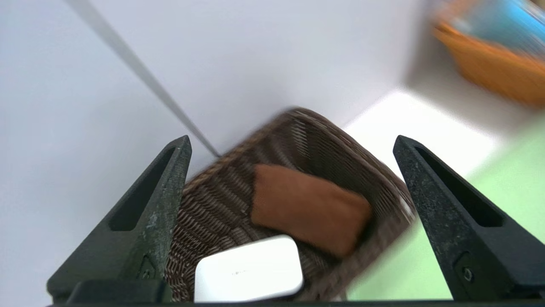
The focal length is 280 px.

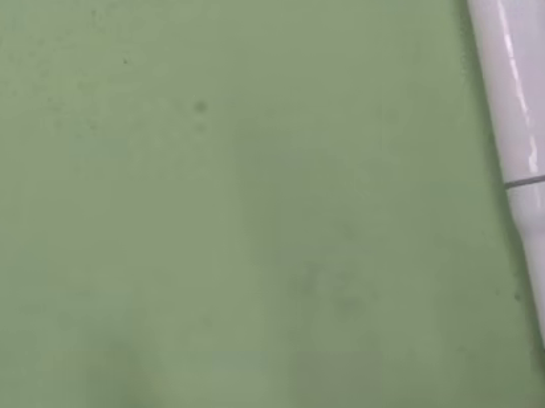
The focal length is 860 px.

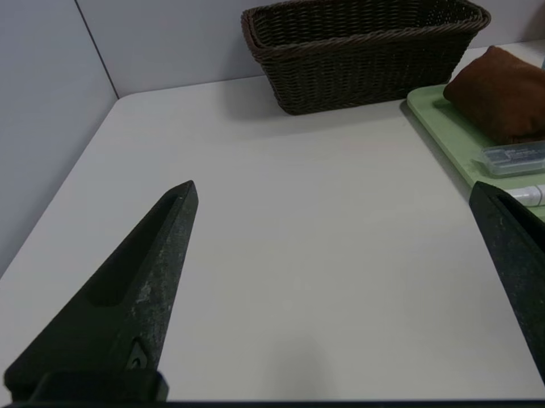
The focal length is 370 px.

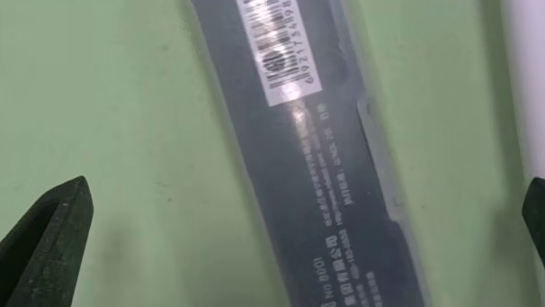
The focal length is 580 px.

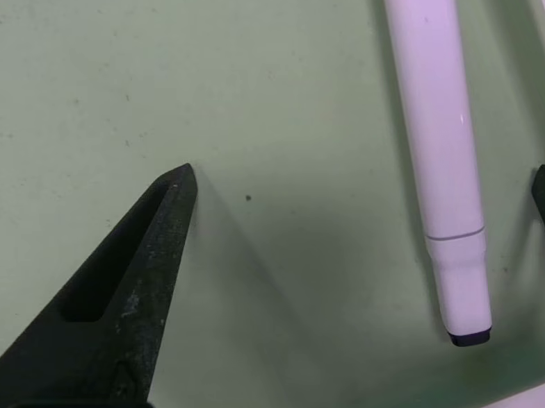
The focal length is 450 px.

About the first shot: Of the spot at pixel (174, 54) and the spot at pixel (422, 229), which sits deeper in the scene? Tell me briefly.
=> My answer is the spot at pixel (422, 229).
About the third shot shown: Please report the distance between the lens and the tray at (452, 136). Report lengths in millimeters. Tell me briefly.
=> The camera is 395 millimeters from the tray at (452, 136).
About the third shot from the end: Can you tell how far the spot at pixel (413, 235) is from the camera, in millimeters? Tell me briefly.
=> The depth is 298 millimeters.
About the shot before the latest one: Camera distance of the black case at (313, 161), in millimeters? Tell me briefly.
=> 134 millimeters.
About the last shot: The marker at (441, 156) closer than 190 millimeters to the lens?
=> Yes.
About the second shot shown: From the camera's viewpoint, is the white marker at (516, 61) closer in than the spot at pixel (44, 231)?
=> Yes.
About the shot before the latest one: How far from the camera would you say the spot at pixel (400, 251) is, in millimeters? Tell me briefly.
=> Its depth is about 136 millimeters.
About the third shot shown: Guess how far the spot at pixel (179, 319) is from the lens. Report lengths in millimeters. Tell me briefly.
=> Looks like 274 millimeters.
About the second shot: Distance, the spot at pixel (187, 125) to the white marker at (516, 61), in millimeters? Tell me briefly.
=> They're about 73 millimeters apart.
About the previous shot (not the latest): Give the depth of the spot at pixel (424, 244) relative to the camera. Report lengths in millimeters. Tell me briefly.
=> 147 millimeters, roughly.
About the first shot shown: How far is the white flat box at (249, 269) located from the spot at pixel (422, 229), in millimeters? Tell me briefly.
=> Around 196 millimeters.
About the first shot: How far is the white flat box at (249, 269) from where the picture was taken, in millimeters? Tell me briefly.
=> Close to 303 millimeters.
